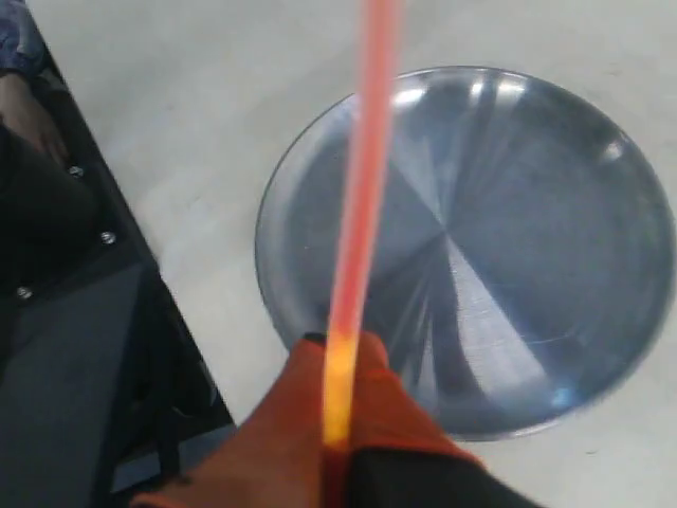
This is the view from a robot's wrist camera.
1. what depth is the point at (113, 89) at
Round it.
The point at (113, 89) sits about 48cm away.
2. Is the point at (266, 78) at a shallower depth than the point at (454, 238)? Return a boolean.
false
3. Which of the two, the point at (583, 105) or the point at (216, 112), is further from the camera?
The more distant is the point at (216, 112).
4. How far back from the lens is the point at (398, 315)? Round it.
I'd estimate 33cm.
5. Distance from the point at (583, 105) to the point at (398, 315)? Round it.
Estimated: 19cm.
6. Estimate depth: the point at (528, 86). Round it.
Depth: 37cm.
